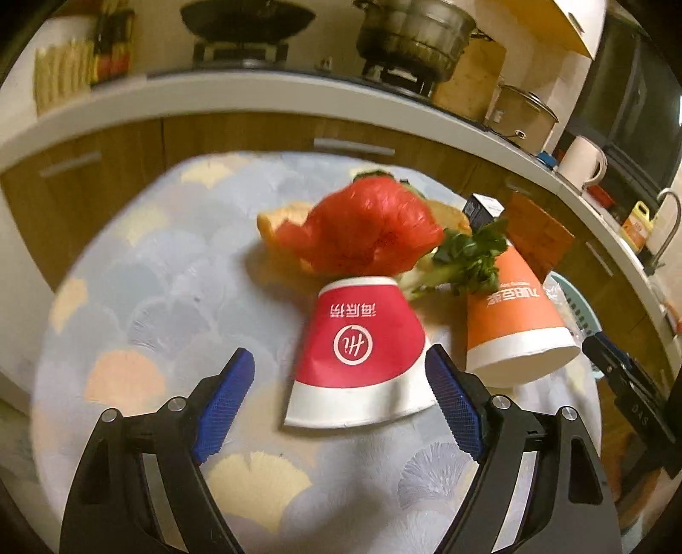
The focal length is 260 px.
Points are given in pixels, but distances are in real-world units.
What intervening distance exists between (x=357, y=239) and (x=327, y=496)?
13.6 centimetres

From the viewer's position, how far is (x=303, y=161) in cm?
29.4

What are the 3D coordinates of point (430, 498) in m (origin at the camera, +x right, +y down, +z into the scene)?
(0.054, 0.130, 0.109)

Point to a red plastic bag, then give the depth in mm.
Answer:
(366, 229), 123 mm

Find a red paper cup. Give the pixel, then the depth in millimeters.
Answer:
[359,354], 127 millimeters

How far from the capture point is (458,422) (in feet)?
0.239

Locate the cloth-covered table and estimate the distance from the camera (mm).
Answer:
[149, 298], 142 mm

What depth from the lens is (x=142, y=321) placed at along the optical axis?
5.16 inches

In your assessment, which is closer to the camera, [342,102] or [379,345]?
[379,345]

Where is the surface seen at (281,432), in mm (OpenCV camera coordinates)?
(-32, 80, 121)

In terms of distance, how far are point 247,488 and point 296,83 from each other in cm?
40.4

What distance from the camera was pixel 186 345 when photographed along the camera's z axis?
0.439 ft

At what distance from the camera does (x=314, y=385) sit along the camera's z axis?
123 mm

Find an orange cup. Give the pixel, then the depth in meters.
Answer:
(515, 315), 0.150 meters

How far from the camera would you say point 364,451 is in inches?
4.89

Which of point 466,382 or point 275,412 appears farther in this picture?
point 275,412

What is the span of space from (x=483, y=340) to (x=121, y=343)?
0.768ft

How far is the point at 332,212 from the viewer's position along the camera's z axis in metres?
0.128

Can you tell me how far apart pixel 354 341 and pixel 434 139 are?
42.3 cm

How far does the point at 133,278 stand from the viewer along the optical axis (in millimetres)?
145

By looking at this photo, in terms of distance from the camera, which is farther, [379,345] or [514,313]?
[514,313]
